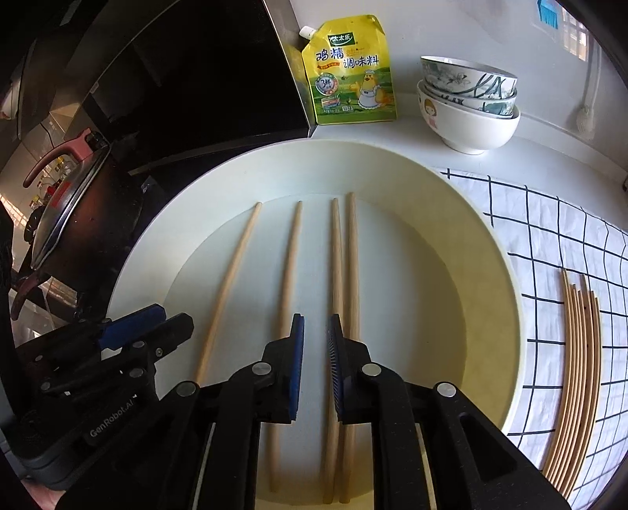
Length of the straight line joining the spot at (451, 391) and the spot at (387, 157)? Use centimeters. A rough figure will do. Tell me briefly. Roughly 15 cm in a straight line.
I need to know: is the spot at (451, 391) nearer the camera than the spot at (435, 340) is? Return a boolean. true
Work out how far the spot at (387, 157) is from the camera's viewpoint. Use centimeters. A rough figure will do. Tell me briefly. Looks like 15 cm.
In this picture, how far from the camera is the spot at (294, 452)? Use centimeters. A rough figure will do. Answer in a sentence. It's roughly 12 cm from the lens.
Which sits closer to the camera, the spot at (285, 211) or the spot at (304, 398), in this frame? Answer in a sentence. The spot at (304, 398) is closer to the camera.
Compute the depth of the spot at (378, 295) in camera coordinates. Use centimeters. A rough figure will do. Answer in a sentence. It's roughly 16 cm from the lens.
